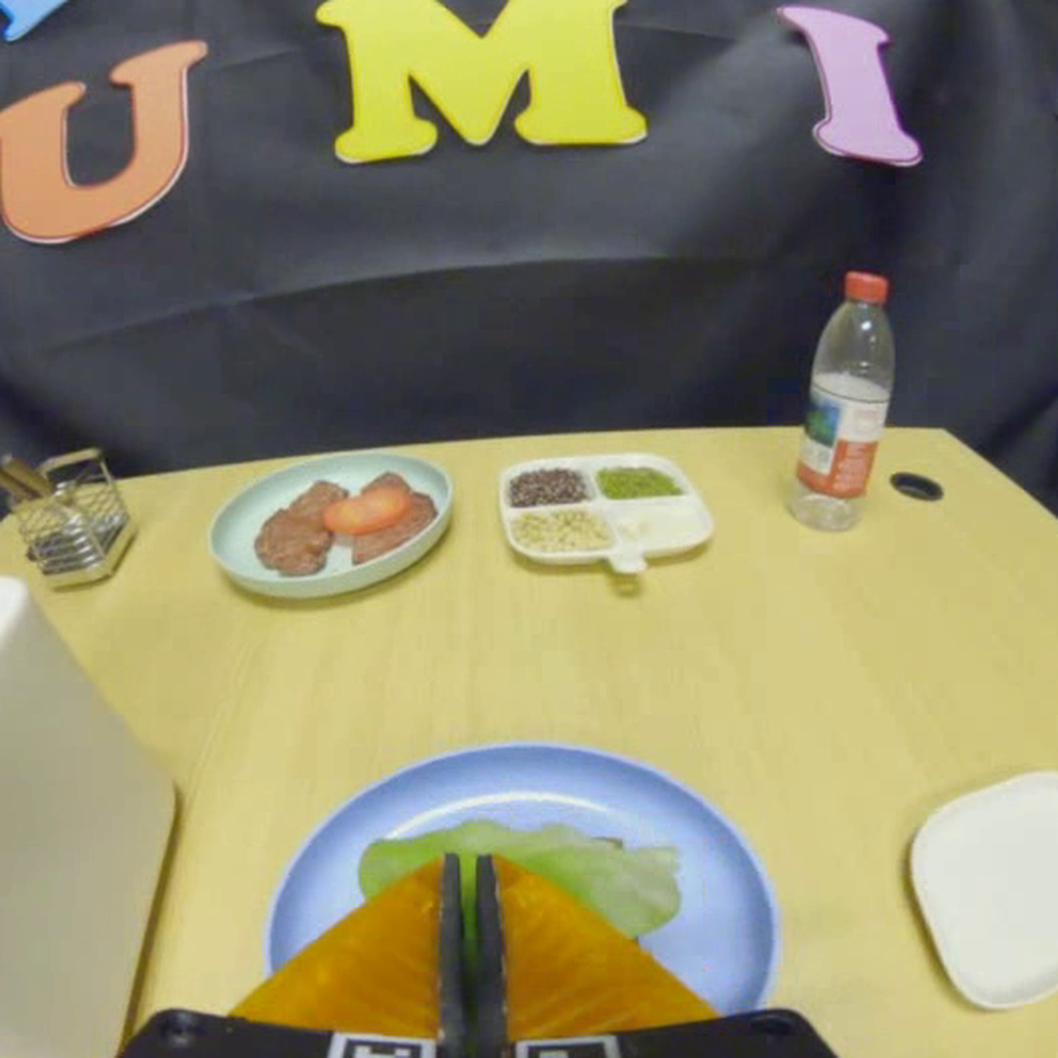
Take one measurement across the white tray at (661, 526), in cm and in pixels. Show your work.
Physical size ≈ 16.6 cm
Edge pixels: (500, 513), (709, 513)
Size in the image = 709 − 500 = 209 px
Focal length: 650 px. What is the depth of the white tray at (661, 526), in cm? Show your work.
Depth = focal length × physical size / size in the image = 650 × 16.6 / 209 = 51.6 cm
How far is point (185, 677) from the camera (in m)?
0.387
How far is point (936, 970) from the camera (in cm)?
18.2
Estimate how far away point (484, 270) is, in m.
0.656
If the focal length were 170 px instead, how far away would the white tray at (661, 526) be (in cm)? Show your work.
Depth = focal length × physical size / size in the image = 170 × 16.6 / 209 = 13.5 cm
